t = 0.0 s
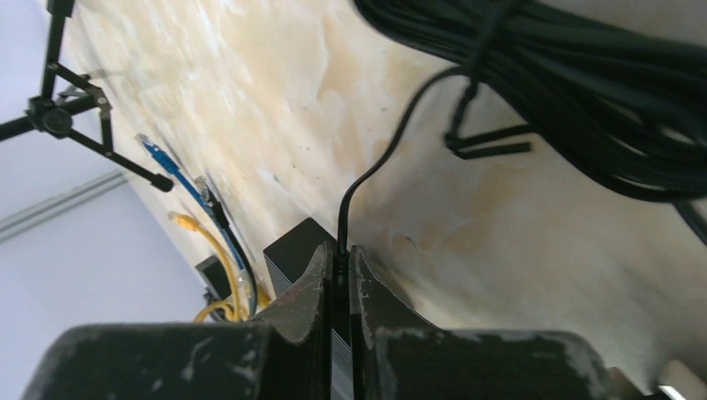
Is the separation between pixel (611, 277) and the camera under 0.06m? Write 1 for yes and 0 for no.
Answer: 0
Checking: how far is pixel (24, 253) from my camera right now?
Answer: 0.76m.
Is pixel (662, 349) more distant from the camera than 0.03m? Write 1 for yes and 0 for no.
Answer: 1
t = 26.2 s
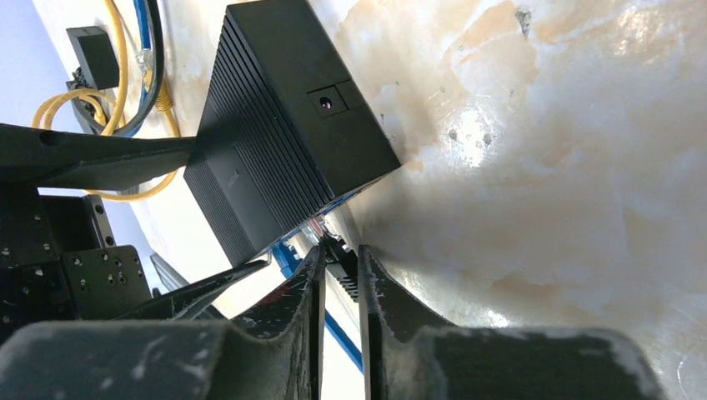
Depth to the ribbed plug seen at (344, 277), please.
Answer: 0.15m.
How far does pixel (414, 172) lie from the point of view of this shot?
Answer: 0.11m.
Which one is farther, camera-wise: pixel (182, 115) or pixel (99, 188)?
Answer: Pixel (182, 115).
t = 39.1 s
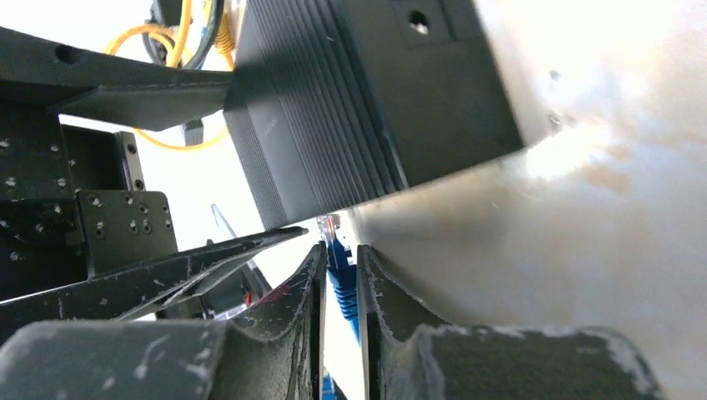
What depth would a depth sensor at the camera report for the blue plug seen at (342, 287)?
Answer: 0.14m.
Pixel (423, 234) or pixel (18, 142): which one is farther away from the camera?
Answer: Pixel (18, 142).
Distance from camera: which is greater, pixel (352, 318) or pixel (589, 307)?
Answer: Pixel (352, 318).
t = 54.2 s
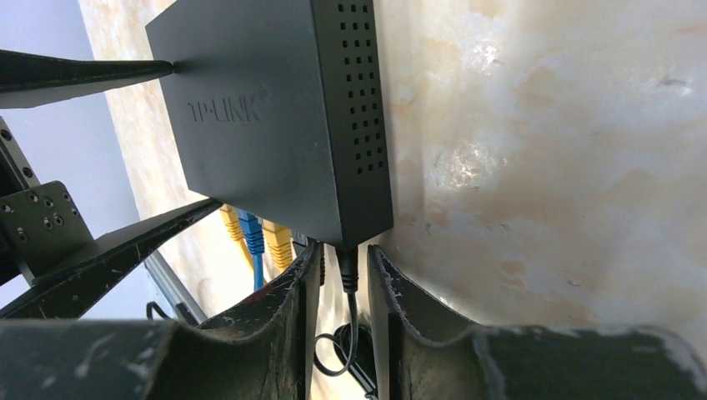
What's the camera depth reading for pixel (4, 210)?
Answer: 0.16m.
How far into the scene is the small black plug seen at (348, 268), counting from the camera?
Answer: 0.14m.
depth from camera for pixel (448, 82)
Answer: 0.10m.
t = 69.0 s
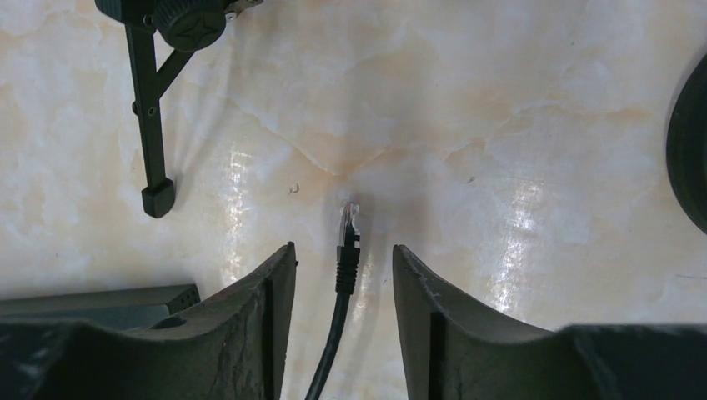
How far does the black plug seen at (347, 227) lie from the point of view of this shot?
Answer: 0.18m.
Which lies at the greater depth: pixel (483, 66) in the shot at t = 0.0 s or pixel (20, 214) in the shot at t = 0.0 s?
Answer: Pixel (20, 214) in the shot at t = 0.0 s.
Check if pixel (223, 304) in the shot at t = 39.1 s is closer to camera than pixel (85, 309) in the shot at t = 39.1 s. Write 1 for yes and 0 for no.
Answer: 0
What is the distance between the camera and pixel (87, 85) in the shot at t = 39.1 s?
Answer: 0.14m.
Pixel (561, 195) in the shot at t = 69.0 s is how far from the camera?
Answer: 0.16m.
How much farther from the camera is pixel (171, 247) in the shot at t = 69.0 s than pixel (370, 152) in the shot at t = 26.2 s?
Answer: 0.09m.
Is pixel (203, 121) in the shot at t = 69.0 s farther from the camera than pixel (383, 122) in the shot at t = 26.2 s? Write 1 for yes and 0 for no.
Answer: 1
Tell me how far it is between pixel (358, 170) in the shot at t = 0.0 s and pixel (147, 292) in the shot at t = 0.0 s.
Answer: 0.88m.
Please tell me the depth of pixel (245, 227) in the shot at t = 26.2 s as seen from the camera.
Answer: 0.17m.
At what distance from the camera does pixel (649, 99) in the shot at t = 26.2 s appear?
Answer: 0.06m.
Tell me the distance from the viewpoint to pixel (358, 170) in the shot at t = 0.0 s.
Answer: 0.12m.
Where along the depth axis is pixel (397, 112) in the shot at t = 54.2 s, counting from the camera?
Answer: 0.12m.
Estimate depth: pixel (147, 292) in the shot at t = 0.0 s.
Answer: 0.83m.
